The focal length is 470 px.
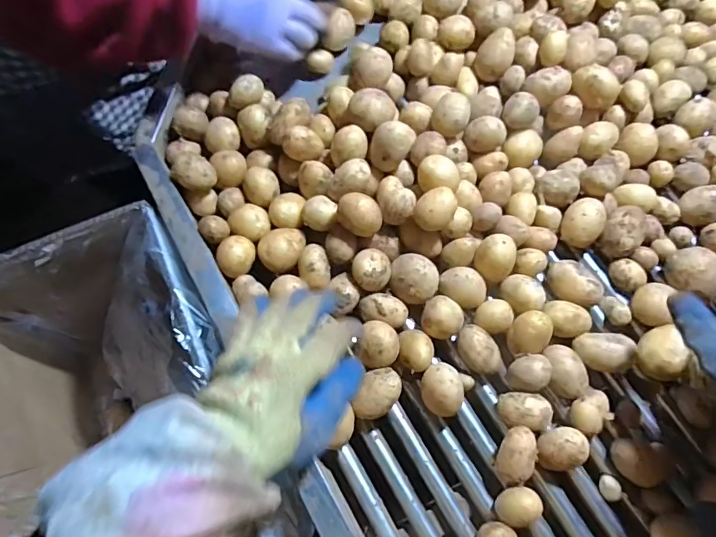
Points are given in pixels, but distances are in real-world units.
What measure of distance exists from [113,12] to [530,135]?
45.4cm

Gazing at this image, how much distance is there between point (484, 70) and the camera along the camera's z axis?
23.22 inches

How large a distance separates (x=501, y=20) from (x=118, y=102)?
0.568 meters

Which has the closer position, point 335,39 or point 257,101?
point 257,101

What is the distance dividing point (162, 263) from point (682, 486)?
0.551 meters

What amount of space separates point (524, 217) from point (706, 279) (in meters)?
0.192

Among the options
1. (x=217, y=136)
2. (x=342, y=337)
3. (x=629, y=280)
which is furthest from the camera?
(x=217, y=136)

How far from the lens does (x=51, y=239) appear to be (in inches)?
19.64

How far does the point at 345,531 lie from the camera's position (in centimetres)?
39.1

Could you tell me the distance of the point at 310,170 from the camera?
20.63 inches

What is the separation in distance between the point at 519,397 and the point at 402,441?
0.404ft

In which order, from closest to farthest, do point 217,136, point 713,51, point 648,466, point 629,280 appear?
point 648,466, point 629,280, point 217,136, point 713,51

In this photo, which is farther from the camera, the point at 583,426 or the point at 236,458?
the point at 583,426

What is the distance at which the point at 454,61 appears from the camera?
0.585 metres

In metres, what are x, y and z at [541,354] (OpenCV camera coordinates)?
(0.182, 0.085, 0.458)

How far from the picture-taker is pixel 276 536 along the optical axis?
16.57 inches

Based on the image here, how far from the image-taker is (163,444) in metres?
0.292

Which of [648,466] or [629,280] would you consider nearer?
[648,466]

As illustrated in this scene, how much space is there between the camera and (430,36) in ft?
2.051

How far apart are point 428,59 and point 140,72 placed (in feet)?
1.438

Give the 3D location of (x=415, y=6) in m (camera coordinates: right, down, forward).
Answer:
(0.079, -0.355, 0.645)

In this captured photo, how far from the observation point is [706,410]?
45.4 cm

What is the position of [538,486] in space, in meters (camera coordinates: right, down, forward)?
(0.176, 0.212, 0.448)
